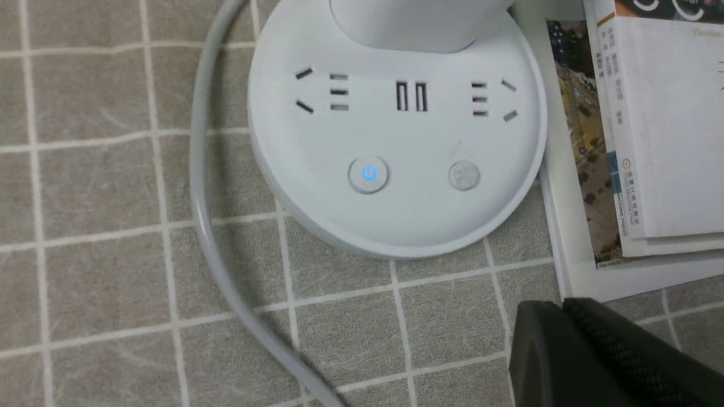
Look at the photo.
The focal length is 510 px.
[request] Distance of pixel (298, 95) from the lens? Tell me briefly.
[reply] Pixel (298, 95) sits 8.0 inches from the camera.
[request] what depth is pixel (556, 335) at
Tell me briefly.
[reply] From the lens, pixel (556, 335) is about 3.9 inches away.
[request] Is it more than 18 inches from the camera to pixel (347, 286)? Write 1 for yes and 0 for no.
[reply] 0
[request] I want to know how far pixel (608, 48) is from the camera. Tell me briefly.
[reply] The image puts pixel (608, 48) at a depth of 9.6 inches.
[request] Which sits further from the lens, pixel (250, 118) or pixel (613, 31)? Answer in a sentence.
[reply] Depth comparison of pixel (613, 31) and pixel (250, 118): the farther is pixel (613, 31).
[request] Determine the distance from pixel (298, 95) to pixel (556, 335). Answer in a sentence.
[reply] A string stretched from pixel (298, 95) to pixel (556, 335) would measure 5.5 inches.
[request] Work out how far pixel (51, 215) is from the camera's viewpoint. Tell me briefly.
[reply] Along the camera's viewing axis, pixel (51, 215) is 8.0 inches out.
